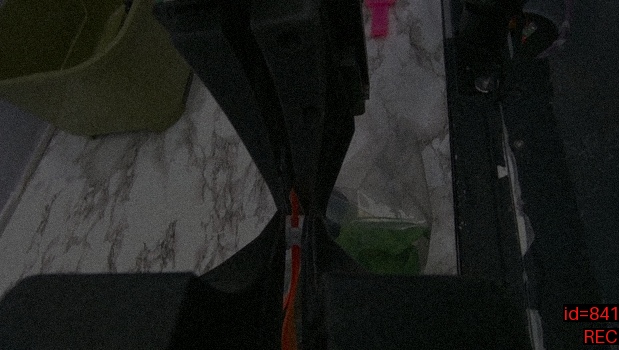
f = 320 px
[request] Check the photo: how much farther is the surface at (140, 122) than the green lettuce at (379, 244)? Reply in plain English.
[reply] Roughly 305 mm farther from the camera.
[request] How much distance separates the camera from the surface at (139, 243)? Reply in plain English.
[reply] I'd say 455 mm.
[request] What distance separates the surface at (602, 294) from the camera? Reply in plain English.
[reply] Estimated at 307 mm.
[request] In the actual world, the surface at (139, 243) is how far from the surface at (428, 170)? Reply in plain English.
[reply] approx 415 mm
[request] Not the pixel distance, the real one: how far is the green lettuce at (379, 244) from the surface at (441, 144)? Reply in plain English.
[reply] Close to 270 mm.
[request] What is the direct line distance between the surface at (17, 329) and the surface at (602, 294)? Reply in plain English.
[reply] Best guess: 429 mm.
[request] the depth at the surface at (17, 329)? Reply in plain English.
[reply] It's 30 mm away.
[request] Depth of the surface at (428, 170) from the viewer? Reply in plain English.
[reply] 403 mm from the camera.
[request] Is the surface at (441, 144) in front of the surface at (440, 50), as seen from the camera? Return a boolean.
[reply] true
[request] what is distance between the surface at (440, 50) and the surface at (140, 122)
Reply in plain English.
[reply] Around 480 mm.
